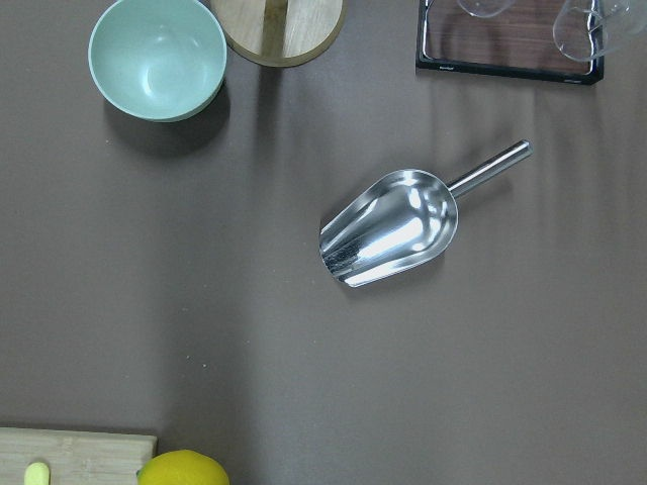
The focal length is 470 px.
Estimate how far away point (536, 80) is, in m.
0.533
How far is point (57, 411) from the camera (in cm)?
47.6
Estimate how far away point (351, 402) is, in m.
0.491
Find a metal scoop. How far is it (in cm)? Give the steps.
Pixel: (400, 222)
Endpoints: (324, 259), (514, 164)
Span in the image = √((514 − 324)² + (259 − 164)²) = 212 px
Real span ≈ 21.6 cm
Distance = focal length × real span ÷ span in the image = 470 × 21.6 ÷ 212 = 47.9 cm
